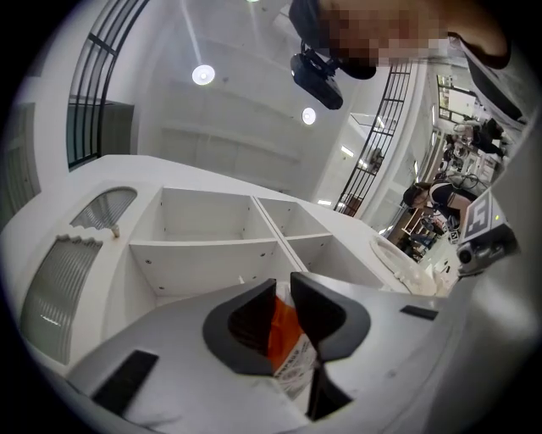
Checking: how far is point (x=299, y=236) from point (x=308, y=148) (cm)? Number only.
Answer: 367
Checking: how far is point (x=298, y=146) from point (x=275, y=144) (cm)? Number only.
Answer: 72
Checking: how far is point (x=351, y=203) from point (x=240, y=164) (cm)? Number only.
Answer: 329
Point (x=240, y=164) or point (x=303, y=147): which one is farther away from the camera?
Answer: point (x=303, y=147)
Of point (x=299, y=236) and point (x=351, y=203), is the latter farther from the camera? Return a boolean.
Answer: True
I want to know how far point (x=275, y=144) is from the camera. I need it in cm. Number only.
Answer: 307
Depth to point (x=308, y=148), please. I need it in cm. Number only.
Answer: 338
